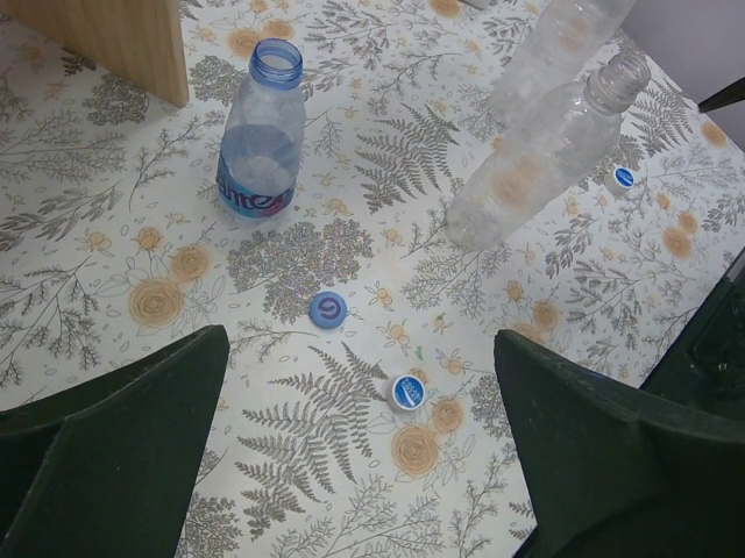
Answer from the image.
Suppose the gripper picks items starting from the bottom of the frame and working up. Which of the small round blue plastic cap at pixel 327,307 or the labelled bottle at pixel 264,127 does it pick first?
the small round blue plastic cap
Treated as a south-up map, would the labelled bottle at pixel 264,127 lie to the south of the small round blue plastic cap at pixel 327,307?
yes
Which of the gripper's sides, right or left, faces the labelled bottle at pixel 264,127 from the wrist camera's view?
left
